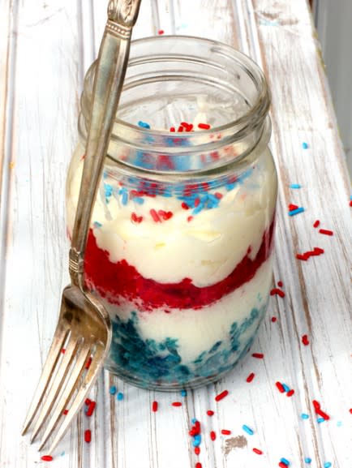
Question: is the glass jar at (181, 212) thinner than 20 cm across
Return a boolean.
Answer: true

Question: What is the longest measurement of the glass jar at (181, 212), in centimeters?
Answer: 13.6 cm

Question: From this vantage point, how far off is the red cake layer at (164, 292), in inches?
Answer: 20.5 in

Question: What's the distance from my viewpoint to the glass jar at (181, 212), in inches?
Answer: 20.1 in

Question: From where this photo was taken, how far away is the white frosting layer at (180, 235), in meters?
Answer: 0.510 m

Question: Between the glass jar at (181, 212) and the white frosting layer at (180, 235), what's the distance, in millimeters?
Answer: 9 mm

